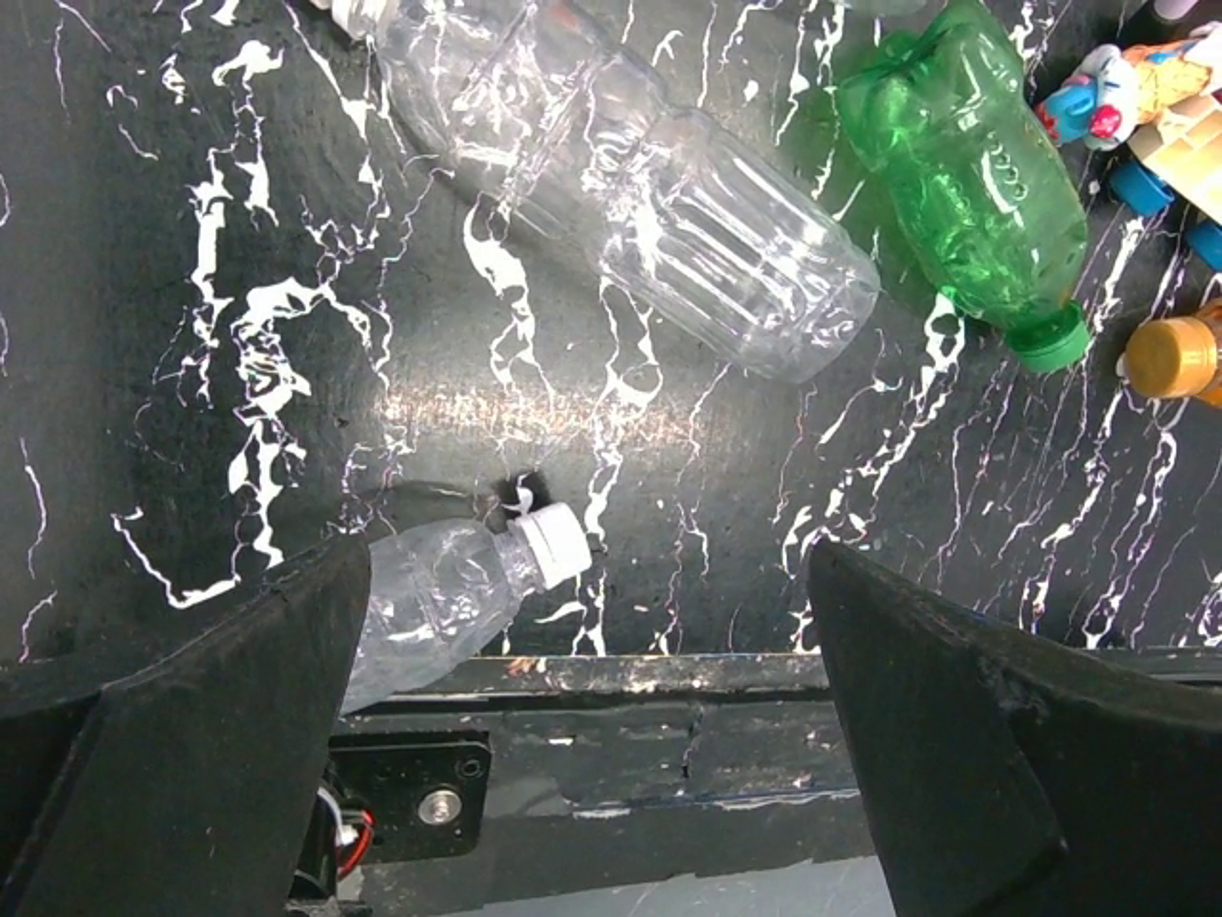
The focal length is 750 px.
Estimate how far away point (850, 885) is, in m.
0.479
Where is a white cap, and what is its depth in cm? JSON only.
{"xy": [554, 533], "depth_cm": 29.4}
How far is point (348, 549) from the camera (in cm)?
13.7
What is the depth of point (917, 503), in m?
0.388
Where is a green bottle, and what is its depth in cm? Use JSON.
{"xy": [940, 123], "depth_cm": 26.3}
